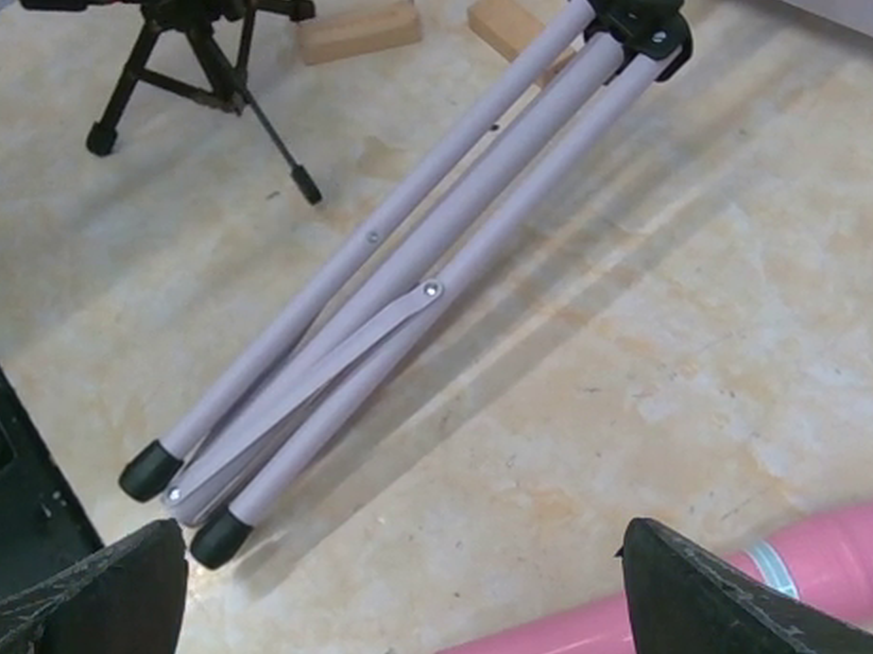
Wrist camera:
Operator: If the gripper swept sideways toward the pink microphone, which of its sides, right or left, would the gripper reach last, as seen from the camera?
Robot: right
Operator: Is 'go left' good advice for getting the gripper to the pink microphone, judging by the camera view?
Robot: no
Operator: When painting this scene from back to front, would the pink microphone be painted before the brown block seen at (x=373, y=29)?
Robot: no
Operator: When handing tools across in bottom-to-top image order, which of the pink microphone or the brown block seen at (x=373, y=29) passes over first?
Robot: the pink microphone
